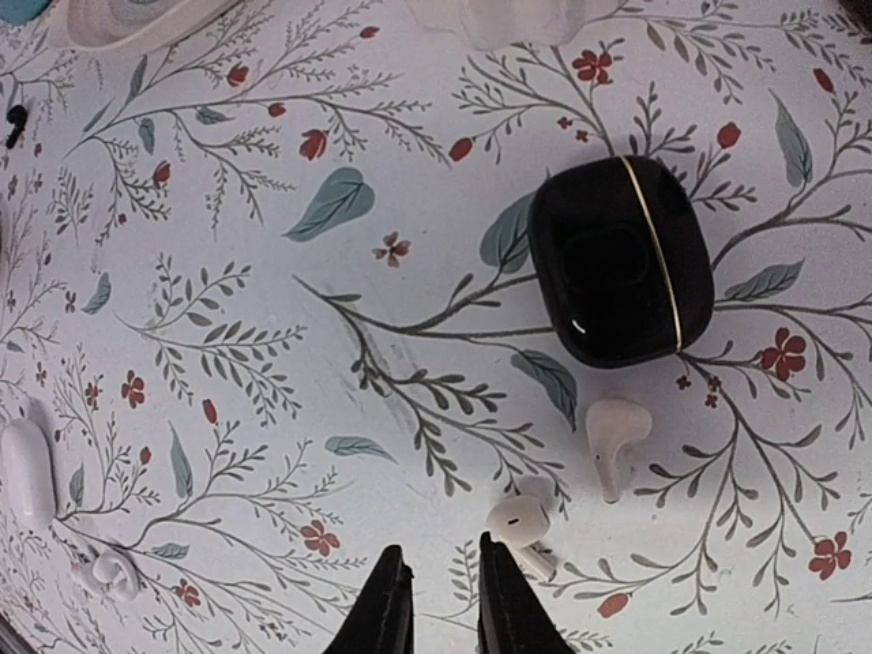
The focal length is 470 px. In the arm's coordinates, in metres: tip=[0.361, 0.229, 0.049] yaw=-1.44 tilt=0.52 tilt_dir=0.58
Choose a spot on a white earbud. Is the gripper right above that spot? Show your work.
White earbud: pixel (619, 423)
Where the gripper would land: (477, 499)
Gap right in the picture ≈ 0.041 m
Gap up in the picture ≈ 0.024 m
Picture right, in the arm's axes = (cos(yaw), sin(yaw)) = (cos(-1.44), sin(-1.44)) = (0.130, -0.991)
Picture up, in the arm's axes = (-sin(yaw), cos(yaw)) = (0.991, 0.130)
Move = gap right × picture right + gap up × picture up = 0.041 × (0.130, -0.991) + 0.024 × (0.991, 0.130) = (0.029, -0.038) m
New position = tip + move = (0.361, 0.229) + (0.029, -0.038) = (0.390, 0.191) m
Length of the move = √(0.029² + (-0.038)²) = 0.048 m
Lined up (within 0.02 m)? 0.048 ≥ 0.02, so no
